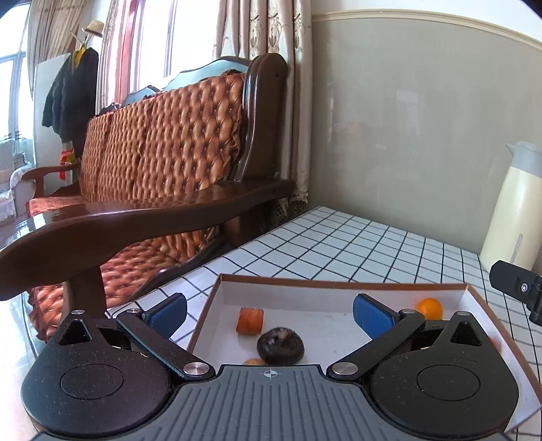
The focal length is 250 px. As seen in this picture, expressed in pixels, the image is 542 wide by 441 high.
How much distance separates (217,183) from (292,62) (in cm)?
38.3

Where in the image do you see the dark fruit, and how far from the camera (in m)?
[280,345], 0.211 m

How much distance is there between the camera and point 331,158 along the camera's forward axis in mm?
645

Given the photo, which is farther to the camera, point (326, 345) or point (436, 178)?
point (436, 178)

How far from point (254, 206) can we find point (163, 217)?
0.732ft

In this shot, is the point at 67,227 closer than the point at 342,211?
Yes

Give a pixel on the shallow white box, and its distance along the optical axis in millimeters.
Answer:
[339, 283], 275 millimeters

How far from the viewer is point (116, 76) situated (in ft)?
4.12

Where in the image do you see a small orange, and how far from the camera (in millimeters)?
(429, 308), 245 millimeters

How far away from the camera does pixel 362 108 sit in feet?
1.80

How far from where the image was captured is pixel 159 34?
3.524ft

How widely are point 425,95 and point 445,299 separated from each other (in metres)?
0.46

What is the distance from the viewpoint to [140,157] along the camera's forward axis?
0.83m

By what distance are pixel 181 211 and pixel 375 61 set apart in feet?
1.87

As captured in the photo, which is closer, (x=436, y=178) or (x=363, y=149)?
(x=436, y=178)

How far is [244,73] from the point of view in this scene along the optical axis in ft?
1.80

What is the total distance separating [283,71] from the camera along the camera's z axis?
559 mm

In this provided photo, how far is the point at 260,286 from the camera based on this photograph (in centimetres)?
27.8

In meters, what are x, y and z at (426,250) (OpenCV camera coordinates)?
(0.323, 0.035, 0.449)

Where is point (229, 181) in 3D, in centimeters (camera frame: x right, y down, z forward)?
(-9.3, -11.9, 56.9)
